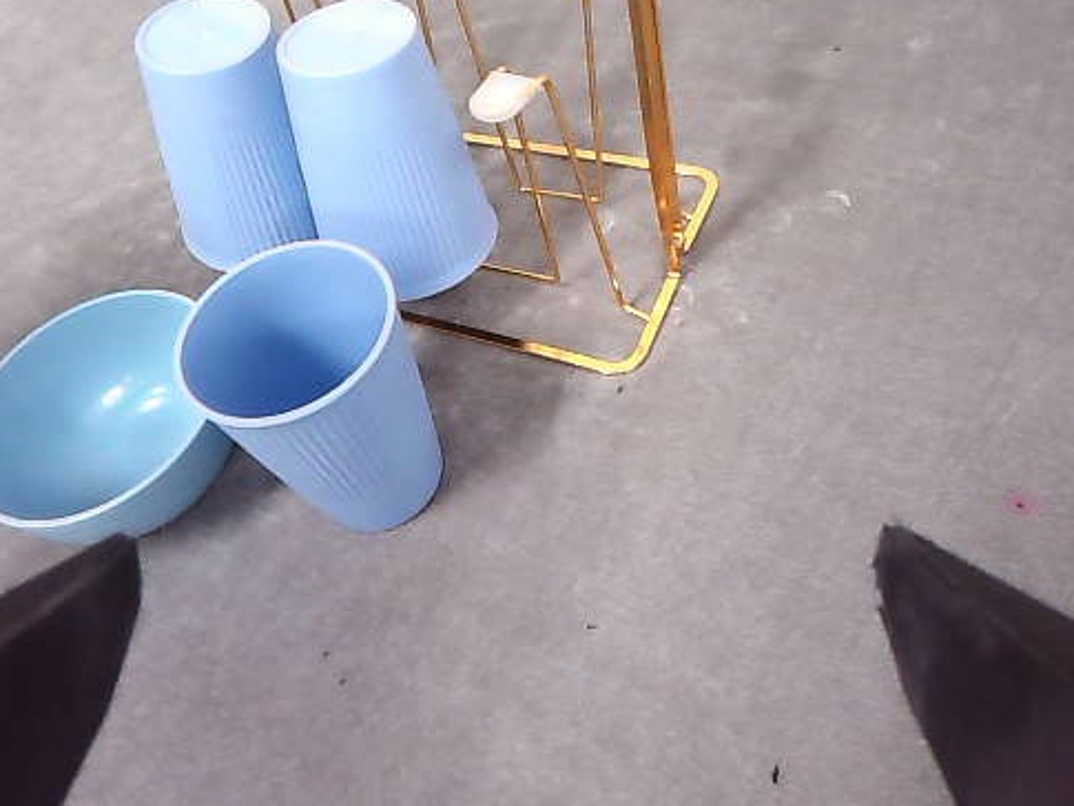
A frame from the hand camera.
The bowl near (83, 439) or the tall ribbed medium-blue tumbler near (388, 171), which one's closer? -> The tall ribbed medium-blue tumbler
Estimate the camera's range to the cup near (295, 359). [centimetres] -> 39.8 centimetres
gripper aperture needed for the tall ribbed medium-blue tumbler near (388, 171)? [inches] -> 2.6 inches
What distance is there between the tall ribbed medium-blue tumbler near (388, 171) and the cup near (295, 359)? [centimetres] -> 8.4 centimetres
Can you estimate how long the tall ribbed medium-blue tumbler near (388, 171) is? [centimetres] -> 12.6 centimetres
